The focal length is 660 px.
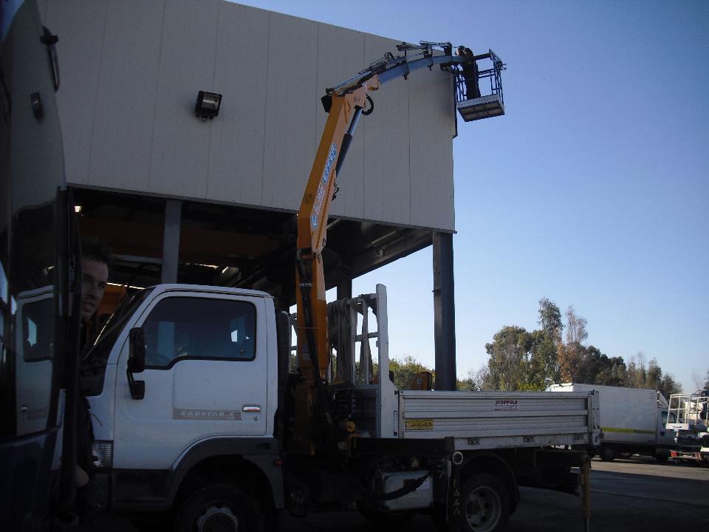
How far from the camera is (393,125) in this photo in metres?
13.5

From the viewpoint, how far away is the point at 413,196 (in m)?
13.4

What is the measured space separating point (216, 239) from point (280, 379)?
9.75m

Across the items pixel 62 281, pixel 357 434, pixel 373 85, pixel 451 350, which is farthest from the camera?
pixel 451 350

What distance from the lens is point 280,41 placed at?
12656 mm

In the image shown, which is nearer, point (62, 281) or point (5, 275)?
point (5, 275)

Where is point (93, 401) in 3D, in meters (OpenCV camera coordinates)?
(-1.99, 1.03, 5.06)

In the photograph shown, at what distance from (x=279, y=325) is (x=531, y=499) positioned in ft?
24.4

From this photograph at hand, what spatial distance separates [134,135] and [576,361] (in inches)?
2158

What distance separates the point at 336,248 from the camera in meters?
17.2

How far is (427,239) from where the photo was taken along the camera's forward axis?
14383 millimetres

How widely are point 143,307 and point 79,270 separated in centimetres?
286

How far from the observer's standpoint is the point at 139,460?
5.12 m

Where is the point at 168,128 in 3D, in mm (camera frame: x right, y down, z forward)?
(-3272, -2417, 11648)

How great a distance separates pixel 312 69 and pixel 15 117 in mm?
11292

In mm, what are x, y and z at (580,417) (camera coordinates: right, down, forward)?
(2675, 1799, 7871)

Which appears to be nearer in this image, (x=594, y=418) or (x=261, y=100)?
(x=594, y=418)

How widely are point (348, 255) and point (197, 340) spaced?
11729 millimetres

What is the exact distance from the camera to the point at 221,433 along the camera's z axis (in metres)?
5.45

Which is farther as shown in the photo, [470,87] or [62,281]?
[470,87]

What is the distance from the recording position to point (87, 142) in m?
11.1

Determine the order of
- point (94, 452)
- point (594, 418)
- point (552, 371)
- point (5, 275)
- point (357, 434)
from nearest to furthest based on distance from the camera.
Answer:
point (5, 275) → point (94, 452) → point (357, 434) → point (594, 418) → point (552, 371)

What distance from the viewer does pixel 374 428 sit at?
636 cm
